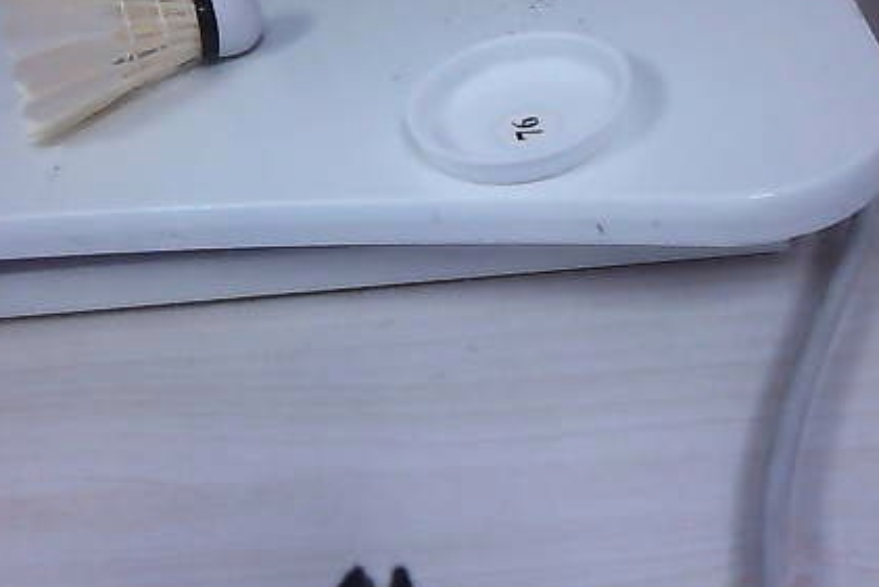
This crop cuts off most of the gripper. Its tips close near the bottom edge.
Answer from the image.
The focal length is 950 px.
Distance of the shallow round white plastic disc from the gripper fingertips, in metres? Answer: 0.212 m
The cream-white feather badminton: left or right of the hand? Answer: left
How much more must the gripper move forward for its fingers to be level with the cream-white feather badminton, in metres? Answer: 0.241 m
